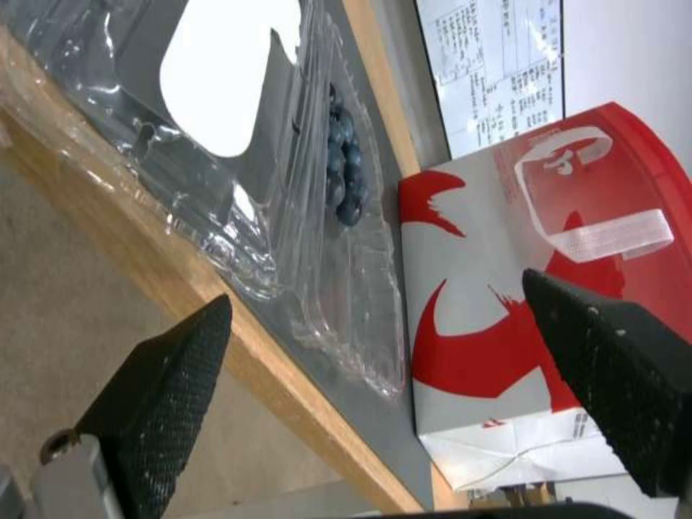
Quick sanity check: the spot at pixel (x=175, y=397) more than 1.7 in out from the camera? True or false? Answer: true
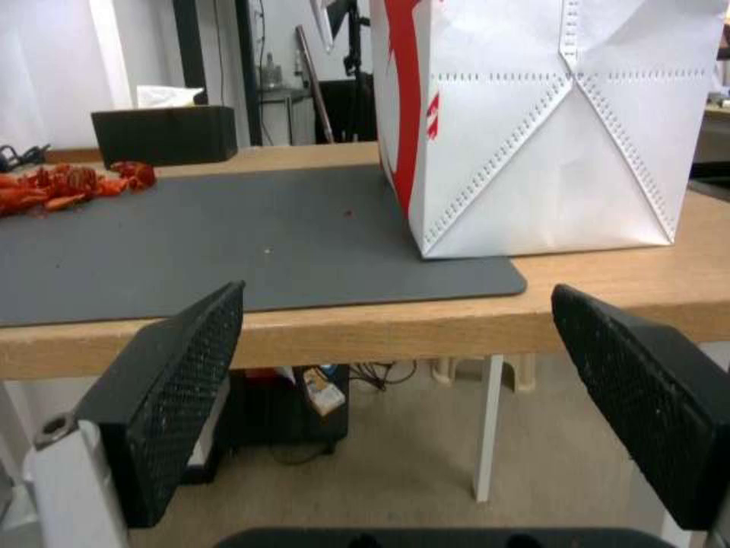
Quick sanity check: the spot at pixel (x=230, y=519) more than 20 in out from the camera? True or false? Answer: true
